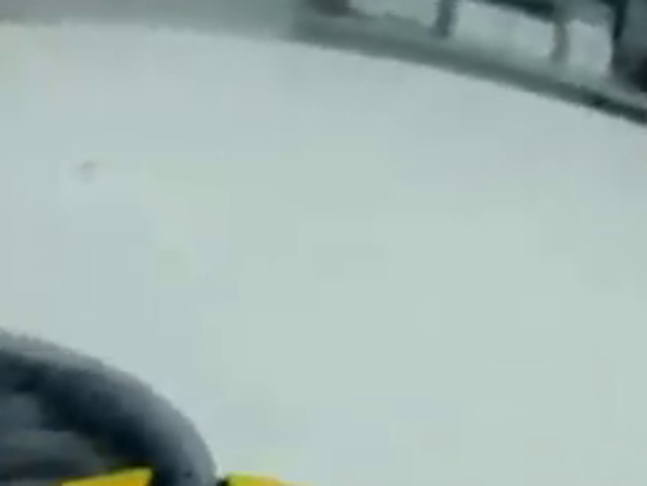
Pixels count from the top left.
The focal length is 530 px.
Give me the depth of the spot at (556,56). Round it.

79 in

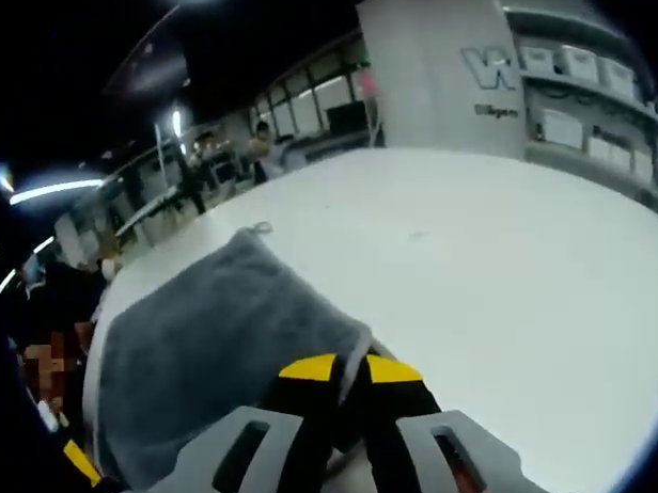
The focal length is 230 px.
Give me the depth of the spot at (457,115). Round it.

70 in

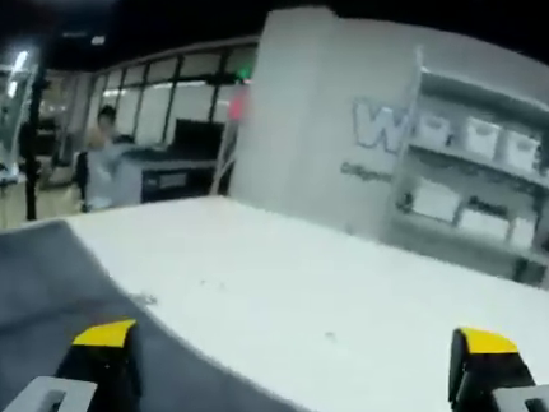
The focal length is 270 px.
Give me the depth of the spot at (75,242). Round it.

18 in

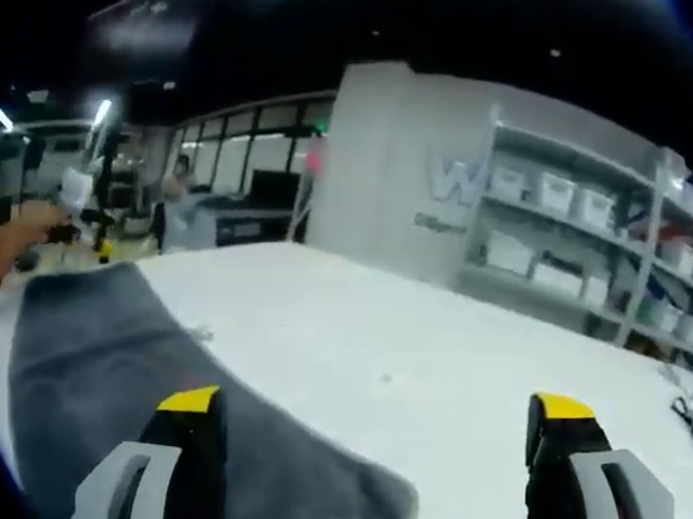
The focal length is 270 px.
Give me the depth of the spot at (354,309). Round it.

22 in

